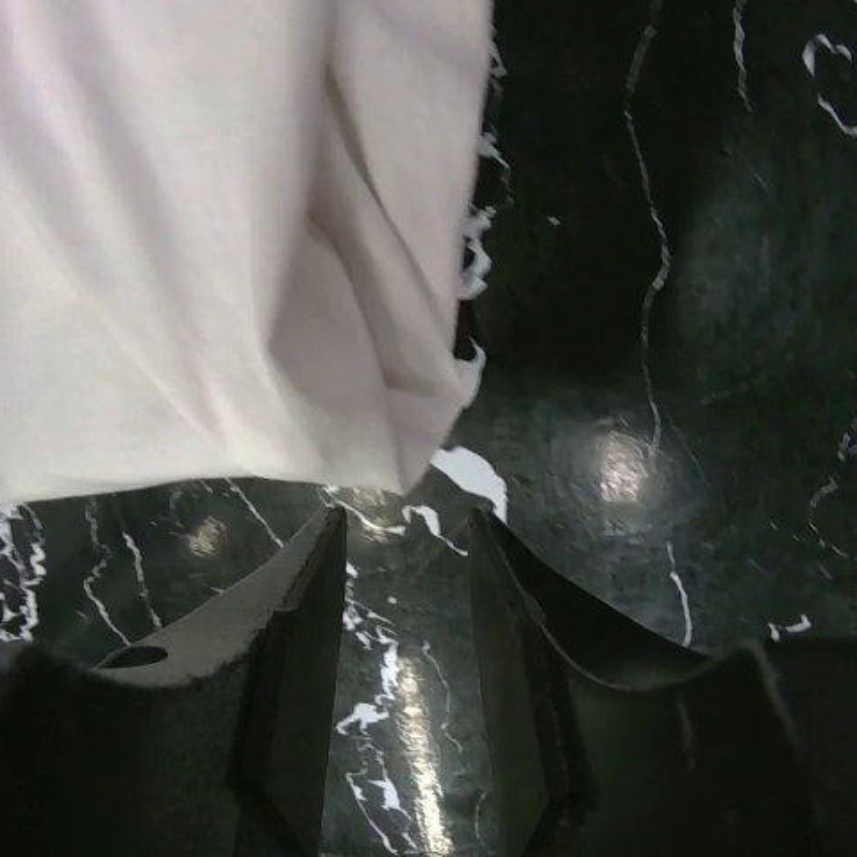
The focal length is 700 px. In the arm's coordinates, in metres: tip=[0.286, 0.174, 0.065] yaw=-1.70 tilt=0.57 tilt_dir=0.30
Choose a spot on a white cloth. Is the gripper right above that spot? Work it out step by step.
White cloth: pixel (147, 236)
Going straight down, the gripper lands at: (451, 443)
Error right in the picture ≈ -0.062 m
Error up in the picture ≈ 0.058 m
Picture right, in the arm's axes = (cos(yaw), sin(yaw)) = (cos(-1.70), sin(-1.70)) = (-0.129, -0.992)
Picture up, in the arm's axes = (-sin(yaw), cos(yaw)) = (0.992, -0.129)
Move = error right × picture right + error up × picture up = -0.062 × (-0.129, -0.992) + 0.058 × (0.992, -0.129) = (0.066, 0.054) m
Goal = tip + move = (0.286, 0.174) + (0.066, 0.054) = (0.352, 0.228) m
Length of the move = √(0.066² + 0.054²) = 0.085 m
Lined up (within 0.02 m)? 0.085 ≥ 0.02, so no
